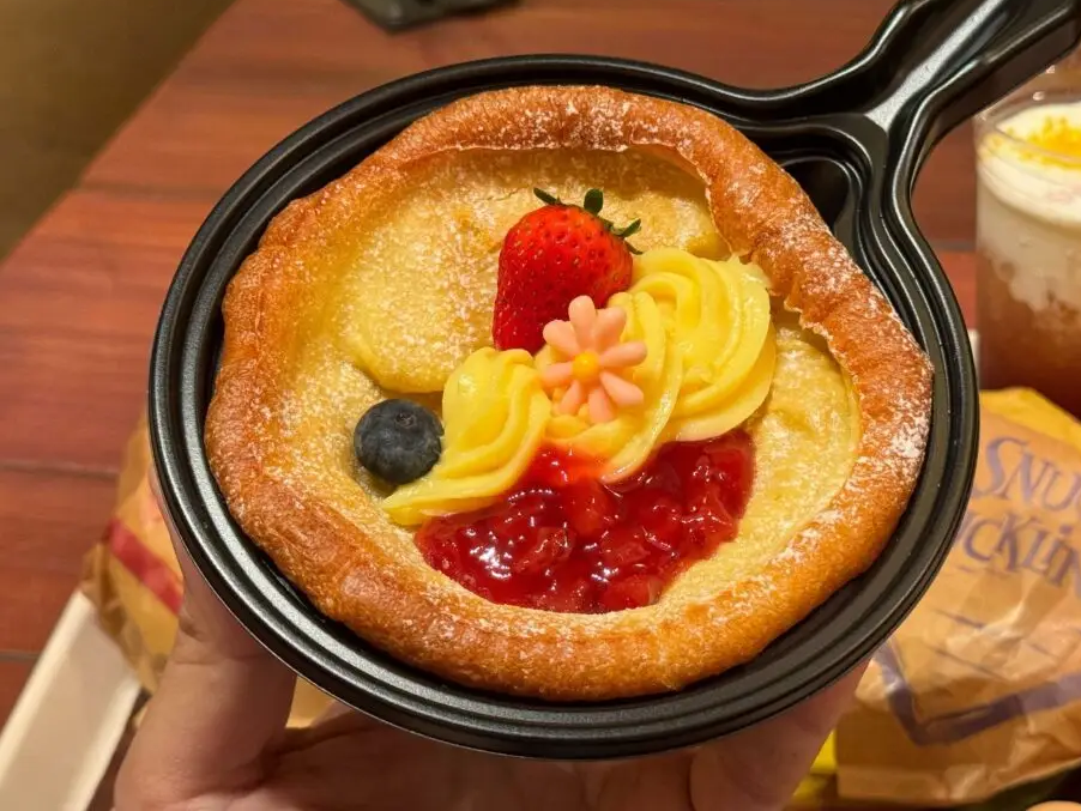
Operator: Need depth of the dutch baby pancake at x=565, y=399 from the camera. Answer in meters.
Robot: It's about 0.358 meters away.
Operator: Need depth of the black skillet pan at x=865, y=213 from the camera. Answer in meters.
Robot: It's about 0.378 meters away.
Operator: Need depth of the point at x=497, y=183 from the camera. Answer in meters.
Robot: It's about 0.394 meters away.
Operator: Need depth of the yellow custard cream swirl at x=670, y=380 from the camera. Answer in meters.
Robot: It's about 0.363 meters away.
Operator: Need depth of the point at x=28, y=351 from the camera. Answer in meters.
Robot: It's about 0.552 meters away.
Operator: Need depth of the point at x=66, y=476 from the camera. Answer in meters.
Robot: It's about 0.517 meters away.
